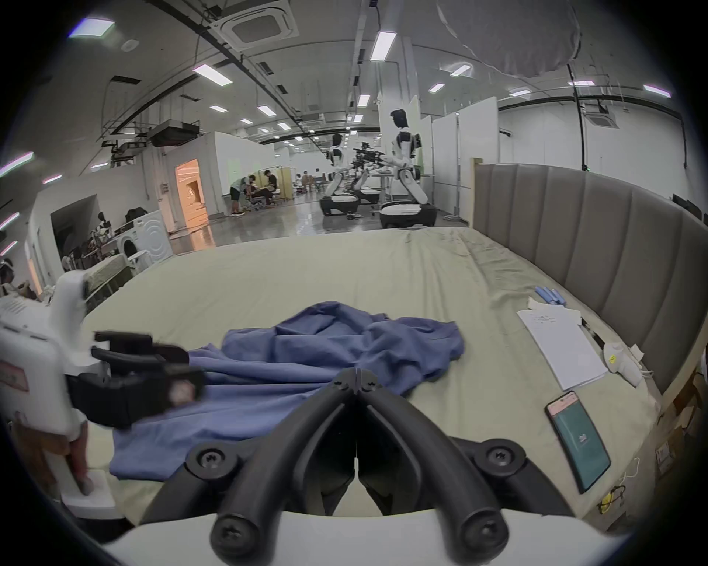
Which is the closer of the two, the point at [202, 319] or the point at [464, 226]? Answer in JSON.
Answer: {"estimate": "point at [202, 319]"}
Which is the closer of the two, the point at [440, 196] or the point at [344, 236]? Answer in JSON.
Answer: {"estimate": "point at [344, 236]"}
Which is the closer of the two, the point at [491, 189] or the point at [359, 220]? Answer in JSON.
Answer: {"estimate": "point at [491, 189]"}
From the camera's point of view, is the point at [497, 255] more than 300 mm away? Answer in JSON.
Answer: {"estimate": true}
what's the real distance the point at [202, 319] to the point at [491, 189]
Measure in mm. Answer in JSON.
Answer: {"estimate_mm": 1154}
